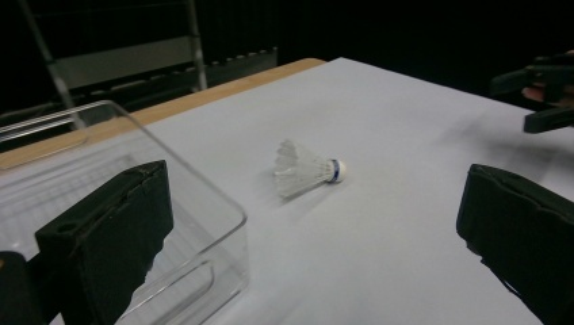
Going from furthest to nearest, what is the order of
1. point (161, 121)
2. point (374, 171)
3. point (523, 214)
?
point (161, 121), point (374, 171), point (523, 214)

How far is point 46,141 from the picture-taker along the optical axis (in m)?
0.39

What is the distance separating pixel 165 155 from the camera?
0.875 feet

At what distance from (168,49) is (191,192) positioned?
5.290 ft

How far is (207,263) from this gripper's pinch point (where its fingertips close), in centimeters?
10.8

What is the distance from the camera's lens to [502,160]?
15.53 inches

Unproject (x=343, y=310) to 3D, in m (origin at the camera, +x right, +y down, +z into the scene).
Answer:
(0.043, 0.114, 0.226)

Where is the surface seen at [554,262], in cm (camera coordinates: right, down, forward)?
(5.7, 2.1, 6.2)

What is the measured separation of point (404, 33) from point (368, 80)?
0.31m

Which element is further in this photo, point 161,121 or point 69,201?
point 161,121

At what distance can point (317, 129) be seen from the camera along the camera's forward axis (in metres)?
0.44

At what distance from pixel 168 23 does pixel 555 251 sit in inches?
72.71

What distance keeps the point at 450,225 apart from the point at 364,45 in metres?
0.77

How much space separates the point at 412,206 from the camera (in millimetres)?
319

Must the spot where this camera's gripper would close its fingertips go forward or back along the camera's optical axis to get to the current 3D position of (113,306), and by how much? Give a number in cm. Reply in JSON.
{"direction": "back", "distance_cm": 5.0}

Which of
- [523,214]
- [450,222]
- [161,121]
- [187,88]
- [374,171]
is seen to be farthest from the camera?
[187,88]

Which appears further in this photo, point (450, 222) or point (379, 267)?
point (450, 222)

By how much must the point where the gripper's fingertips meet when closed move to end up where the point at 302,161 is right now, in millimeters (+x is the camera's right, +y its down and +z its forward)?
(6, -8, 185)

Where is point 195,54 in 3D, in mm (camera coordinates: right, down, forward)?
(-536, -633, 1717)

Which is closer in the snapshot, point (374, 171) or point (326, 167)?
point (326, 167)

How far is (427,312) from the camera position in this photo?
8.92 inches

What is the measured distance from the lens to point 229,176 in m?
0.35

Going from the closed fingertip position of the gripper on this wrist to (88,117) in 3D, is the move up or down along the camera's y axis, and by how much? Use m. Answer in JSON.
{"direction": "up", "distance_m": 0.059}

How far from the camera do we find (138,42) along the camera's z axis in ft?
5.02

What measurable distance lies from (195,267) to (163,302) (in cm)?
5.2

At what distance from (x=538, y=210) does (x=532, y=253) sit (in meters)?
0.01

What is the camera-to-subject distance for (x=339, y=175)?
33.4cm
